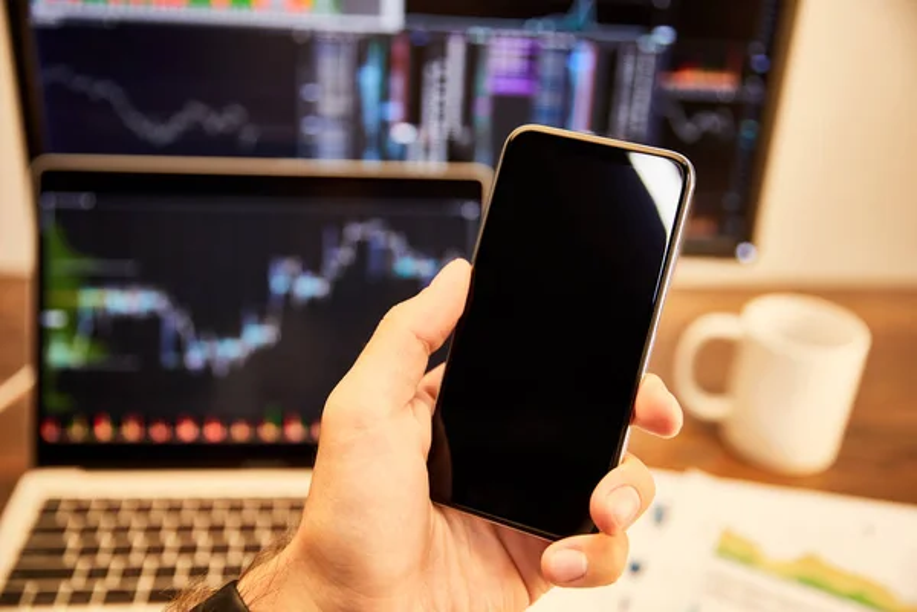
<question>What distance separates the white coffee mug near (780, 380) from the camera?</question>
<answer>The depth is 0.711 meters.</answer>
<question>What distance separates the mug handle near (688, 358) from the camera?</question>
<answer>The depth is 0.744 meters.</answer>
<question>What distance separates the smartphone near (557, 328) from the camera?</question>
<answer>The depth is 0.576 meters.</answer>
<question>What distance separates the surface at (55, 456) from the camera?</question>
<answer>The depth is 0.699 meters.</answer>
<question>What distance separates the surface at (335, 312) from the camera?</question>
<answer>The depth is 0.717 meters.</answer>
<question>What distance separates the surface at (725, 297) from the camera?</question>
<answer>The depth is 0.892 meters.</answer>
